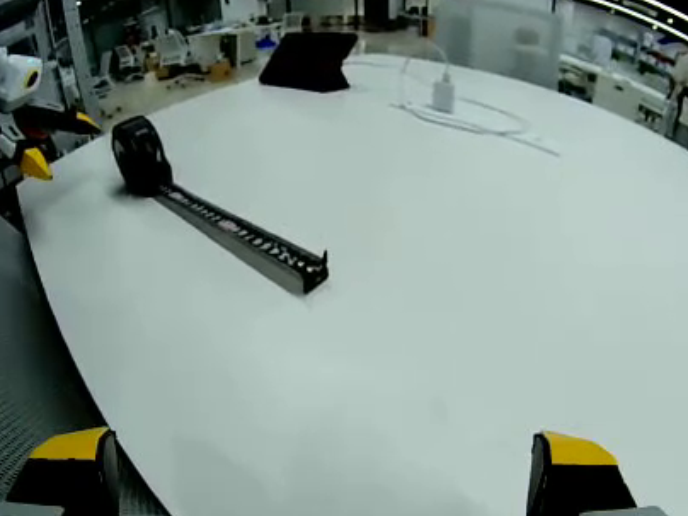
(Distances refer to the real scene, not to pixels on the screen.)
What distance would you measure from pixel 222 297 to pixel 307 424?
0.11 meters

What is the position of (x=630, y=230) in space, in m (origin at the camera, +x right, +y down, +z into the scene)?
(0.307, -0.029, 0.294)

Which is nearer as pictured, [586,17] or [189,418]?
[189,418]

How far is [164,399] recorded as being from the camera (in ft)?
0.57

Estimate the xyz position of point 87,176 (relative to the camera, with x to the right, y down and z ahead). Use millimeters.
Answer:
(-361, -117, 408)

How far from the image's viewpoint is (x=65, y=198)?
0.36 m

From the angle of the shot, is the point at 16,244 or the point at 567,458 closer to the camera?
the point at 567,458

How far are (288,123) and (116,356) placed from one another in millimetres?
389

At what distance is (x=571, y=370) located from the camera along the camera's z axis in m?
0.18

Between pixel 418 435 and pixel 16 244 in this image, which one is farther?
pixel 16 244

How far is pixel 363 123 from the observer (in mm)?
473

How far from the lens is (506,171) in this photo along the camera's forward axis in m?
0.37

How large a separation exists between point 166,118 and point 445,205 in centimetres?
51.2

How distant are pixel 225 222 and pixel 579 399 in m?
0.30

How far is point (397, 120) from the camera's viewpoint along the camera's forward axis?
486 mm

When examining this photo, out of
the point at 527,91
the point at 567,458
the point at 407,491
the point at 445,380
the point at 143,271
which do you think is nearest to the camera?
the point at 567,458

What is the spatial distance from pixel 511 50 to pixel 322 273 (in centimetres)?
116.2

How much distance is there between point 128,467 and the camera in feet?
0.46

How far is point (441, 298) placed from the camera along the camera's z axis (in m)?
0.23

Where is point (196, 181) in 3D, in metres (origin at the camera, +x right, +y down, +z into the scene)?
(-0.157, -0.083, 0.359)

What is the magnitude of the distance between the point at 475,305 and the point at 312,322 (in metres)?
0.11

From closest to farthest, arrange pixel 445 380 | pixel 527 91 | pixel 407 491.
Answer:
1. pixel 407 491
2. pixel 445 380
3. pixel 527 91

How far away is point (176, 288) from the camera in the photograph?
24.1 cm
